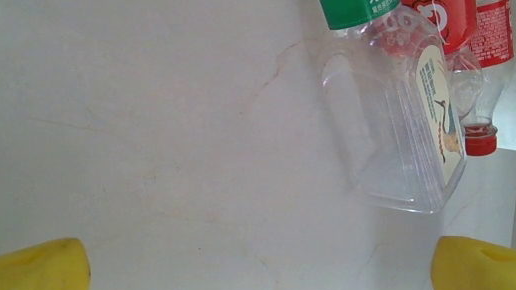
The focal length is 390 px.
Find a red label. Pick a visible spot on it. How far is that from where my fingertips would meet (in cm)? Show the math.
Where the fingertips would meet: at (259, 257), depth ≈ 9.4 cm
Red label: at (493, 46), depth ≈ 28.4 cm
Forward = object depth - fingertip depth = 28.4 - 9.4 = 19.0 cm
Right of the fingertips ≈ 17.4 cm
Down from the fingertips ≈ -8.2 cm
Straight-line distance = √(forward² + right² + down²) = √(19.0² + 17.4² + (-8.2)²) = 27.0 cm
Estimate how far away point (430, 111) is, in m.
0.197
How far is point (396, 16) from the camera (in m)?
0.189
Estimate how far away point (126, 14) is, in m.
0.144
